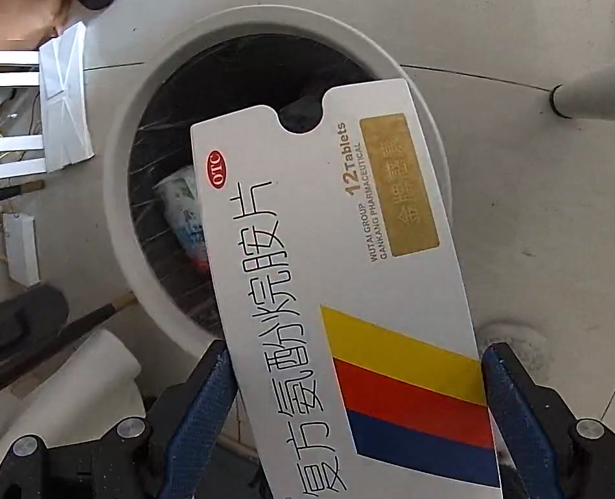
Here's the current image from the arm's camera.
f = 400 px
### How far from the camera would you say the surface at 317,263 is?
Approximately 116 mm

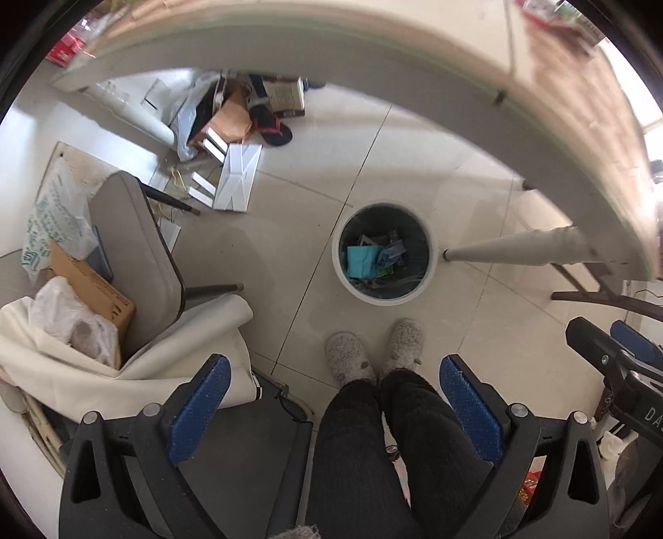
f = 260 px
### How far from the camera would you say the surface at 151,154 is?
Approximately 674 mm

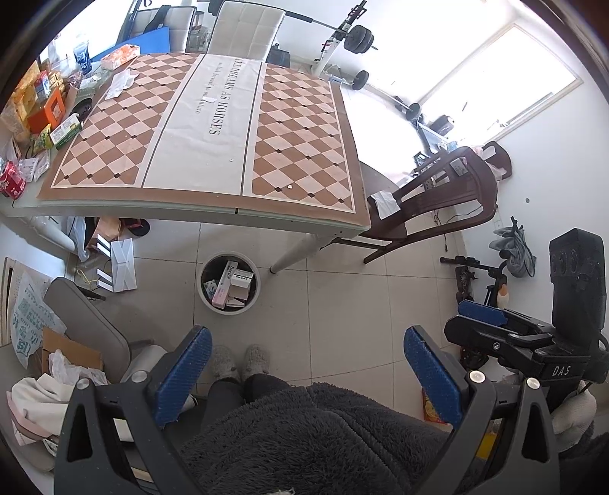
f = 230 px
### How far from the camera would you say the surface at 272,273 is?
Approximately 1222 mm

